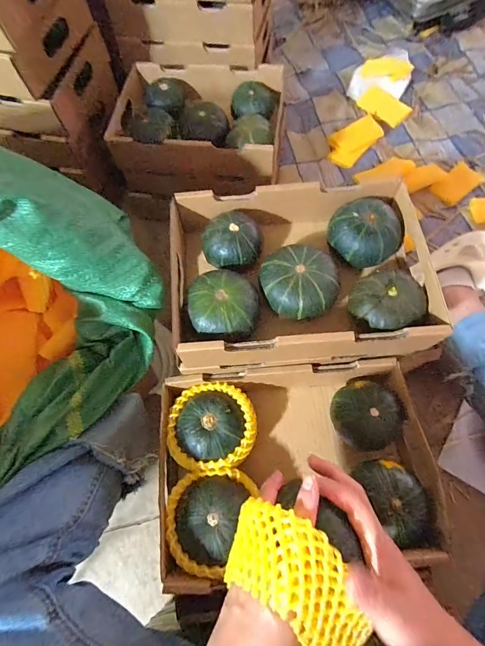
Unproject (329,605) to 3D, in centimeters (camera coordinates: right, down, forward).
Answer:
(6.0, 19.4, 24.0)

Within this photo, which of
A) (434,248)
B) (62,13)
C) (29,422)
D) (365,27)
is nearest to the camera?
(29,422)

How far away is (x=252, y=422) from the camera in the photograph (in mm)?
440

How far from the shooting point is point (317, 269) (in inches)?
16.56

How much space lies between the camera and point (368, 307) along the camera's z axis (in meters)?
0.409

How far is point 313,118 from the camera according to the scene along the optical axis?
2.900 ft

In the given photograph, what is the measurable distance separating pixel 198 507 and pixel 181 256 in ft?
1.003

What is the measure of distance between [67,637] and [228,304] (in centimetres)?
32.0

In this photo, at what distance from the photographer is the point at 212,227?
445 mm

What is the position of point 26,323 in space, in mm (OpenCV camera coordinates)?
(-293, 0, 473)

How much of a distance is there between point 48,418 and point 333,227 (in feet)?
1.380

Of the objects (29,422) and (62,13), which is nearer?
(29,422)

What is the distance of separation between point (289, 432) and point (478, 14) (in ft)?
4.039

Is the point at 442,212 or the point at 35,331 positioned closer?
the point at 35,331

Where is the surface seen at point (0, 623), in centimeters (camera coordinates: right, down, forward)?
(-17.9, 22.2, 25.7)

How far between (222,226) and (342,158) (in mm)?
525

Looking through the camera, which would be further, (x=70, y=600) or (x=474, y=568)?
(x=474, y=568)

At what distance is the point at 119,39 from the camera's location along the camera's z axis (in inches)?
29.02

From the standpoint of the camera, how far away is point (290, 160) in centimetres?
84.2

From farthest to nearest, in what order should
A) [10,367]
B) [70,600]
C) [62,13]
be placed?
[62,13] → [10,367] → [70,600]

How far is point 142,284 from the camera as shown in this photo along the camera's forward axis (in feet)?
1.416

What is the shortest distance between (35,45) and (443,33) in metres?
1.037

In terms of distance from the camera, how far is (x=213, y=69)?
67.9 cm
